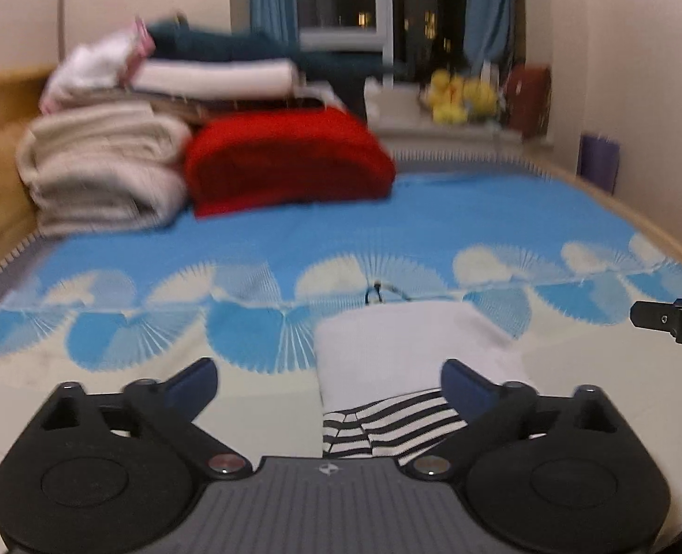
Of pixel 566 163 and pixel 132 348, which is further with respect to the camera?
pixel 566 163

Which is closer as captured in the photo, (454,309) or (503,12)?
(454,309)

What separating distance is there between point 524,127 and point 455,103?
355 millimetres

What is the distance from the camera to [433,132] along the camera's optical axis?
1361 mm

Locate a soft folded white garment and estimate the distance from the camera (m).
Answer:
(402, 340), 0.385 m

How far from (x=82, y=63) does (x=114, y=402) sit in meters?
1.169

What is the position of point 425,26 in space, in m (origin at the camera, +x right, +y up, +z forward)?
(0.566, 1.639, 1.795)

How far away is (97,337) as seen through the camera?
0.500 metres

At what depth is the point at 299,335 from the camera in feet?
1.719

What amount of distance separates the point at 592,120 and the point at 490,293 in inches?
51.96

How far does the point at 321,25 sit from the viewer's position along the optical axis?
1.719 meters

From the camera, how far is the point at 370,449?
296 mm

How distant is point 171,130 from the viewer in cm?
81.8

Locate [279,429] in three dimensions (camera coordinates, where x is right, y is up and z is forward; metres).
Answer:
(-0.072, -0.180, 0.377)

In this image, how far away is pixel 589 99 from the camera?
3.858 ft

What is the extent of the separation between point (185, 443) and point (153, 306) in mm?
608

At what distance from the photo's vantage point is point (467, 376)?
0.380 ft
